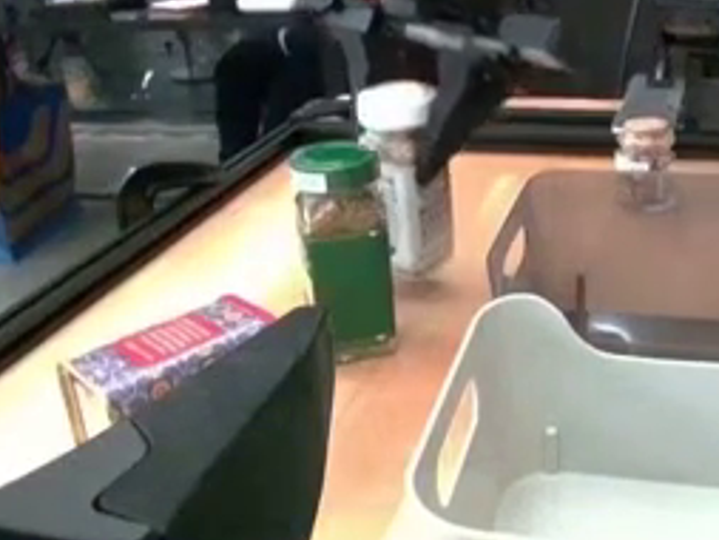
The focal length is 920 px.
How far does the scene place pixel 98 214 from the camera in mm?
3215

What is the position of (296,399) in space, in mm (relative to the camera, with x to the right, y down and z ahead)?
(-6, 12, 89)

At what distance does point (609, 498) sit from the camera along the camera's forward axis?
1.193 ft

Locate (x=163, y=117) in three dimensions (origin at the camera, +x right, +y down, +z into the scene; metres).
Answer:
(-0.786, -0.621, 3.764)

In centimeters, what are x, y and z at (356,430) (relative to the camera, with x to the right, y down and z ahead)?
(0.0, 7.3, 43.2)

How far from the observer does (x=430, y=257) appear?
541 mm

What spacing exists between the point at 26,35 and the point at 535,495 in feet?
8.524

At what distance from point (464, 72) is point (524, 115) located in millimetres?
372

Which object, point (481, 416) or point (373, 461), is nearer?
point (481, 416)

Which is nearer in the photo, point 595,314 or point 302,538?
point 302,538

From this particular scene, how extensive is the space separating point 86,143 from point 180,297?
3.358 metres

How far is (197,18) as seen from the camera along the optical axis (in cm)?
221.6

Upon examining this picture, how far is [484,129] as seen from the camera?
2.625 ft

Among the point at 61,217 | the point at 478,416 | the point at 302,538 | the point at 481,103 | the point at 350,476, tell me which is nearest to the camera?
the point at 302,538

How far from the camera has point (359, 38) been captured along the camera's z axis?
511 millimetres

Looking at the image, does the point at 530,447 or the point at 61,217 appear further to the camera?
the point at 61,217

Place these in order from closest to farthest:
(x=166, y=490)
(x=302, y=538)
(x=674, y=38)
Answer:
(x=166, y=490) < (x=302, y=538) < (x=674, y=38)

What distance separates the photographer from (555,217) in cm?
48.9

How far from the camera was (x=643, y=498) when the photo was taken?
1.186 feet

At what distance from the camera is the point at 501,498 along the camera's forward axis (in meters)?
0.371

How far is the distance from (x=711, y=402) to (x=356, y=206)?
0.193m

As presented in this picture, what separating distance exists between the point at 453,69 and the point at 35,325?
27.5 cm

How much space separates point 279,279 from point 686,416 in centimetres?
29.9
